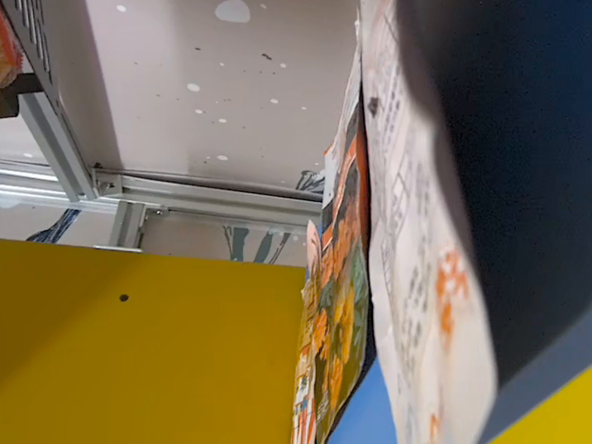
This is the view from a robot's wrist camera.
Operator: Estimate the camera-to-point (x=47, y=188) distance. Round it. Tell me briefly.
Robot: Along the camera's viewing axis, point (x=47, y=188) is 82 centimeters out.
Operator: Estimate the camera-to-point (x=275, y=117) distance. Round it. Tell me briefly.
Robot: Along the camera's viewing axis, point (x=275, y=117) is 68 centimeters out.
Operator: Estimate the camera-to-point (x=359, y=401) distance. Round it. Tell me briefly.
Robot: Along the camera's viewing axis, point (x=359, y=401) is 20 centimeters out.
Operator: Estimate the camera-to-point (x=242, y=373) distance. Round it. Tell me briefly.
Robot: Along the camera's viewing axis, point (x=242, y=373) is 43 centimeters out.
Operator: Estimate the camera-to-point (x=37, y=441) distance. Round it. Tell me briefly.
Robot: Along the camera's viewing axis, point (x=37, y=441) is 40 centimeters out.
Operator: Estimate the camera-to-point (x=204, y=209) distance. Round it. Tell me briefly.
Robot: Along the camera's viewing axis, point (x=204, y=209) is 83 centimeters out.
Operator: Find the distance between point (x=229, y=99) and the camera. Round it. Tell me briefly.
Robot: Measured from the camera, point (x=229, y=99) is 66 centimeters away.
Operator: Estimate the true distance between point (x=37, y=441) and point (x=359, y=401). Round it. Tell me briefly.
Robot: distance from point (x=37, y=441) to point (x=359, y=401) is roughly 27 centimeters
